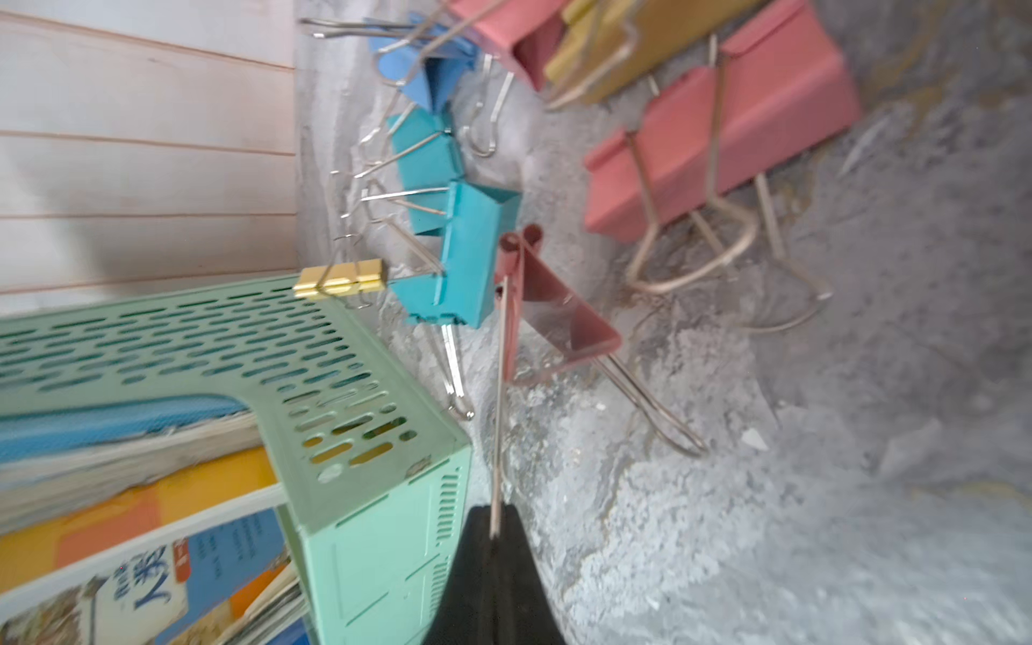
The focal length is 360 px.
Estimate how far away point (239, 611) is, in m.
0.217
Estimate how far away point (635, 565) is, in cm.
13.3
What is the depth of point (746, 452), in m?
0.097
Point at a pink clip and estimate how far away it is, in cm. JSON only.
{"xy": [790, 90], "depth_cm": 6.5}
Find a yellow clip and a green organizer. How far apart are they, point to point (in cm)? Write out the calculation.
Yellow clip: at (352, 278), depth ≈ 22.0 cm
Green organizer: at (367, 449), depth ≈ 19.1 cm
Offset in the image plane ≈ 8.9 cm
Depth offset = 22.0 − 19.1 = 2.9 cm
Straight-line distance = √(offset in the image plane² + depth offset²) = √(8.9² + 2.9²) = 9.4 cm
